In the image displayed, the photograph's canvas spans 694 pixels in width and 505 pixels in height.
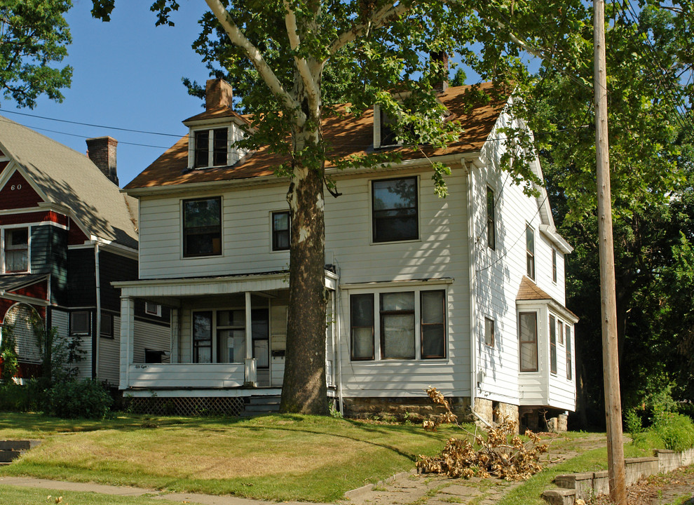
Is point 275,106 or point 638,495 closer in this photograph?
point 638,495

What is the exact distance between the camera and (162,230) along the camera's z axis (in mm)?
23641

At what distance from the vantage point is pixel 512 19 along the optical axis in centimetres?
1912

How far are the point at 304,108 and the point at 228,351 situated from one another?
872 cm

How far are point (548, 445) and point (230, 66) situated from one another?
36.1ft

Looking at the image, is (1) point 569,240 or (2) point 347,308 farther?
(1) point 569,240

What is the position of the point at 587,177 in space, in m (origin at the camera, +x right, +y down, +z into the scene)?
(6.88, -2.15, 22.58)

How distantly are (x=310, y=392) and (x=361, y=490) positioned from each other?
5.79 meters

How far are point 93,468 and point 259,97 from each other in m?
9.55

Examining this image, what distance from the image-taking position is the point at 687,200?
109 feet

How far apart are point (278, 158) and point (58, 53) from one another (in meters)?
14.2

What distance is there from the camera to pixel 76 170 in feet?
100

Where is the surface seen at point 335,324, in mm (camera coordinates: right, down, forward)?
(-308, 1916, 21062)

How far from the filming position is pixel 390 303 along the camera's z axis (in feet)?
68.2

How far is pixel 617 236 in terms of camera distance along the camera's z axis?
33406mm

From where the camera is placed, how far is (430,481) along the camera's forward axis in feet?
39.8

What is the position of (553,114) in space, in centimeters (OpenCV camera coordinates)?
(884, -590, 3381)

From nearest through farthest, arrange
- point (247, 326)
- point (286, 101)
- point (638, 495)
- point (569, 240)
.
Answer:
point (638, 495), point (286, 101), point (247, 326), point (569, 240)

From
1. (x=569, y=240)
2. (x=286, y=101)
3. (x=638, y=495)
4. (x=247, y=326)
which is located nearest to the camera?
(x=638, y=495)

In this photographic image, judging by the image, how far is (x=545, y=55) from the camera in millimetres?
20109

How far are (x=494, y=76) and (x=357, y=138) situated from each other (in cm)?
430

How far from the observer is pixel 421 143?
20.0 metres

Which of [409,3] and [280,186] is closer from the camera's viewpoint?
[409,3]
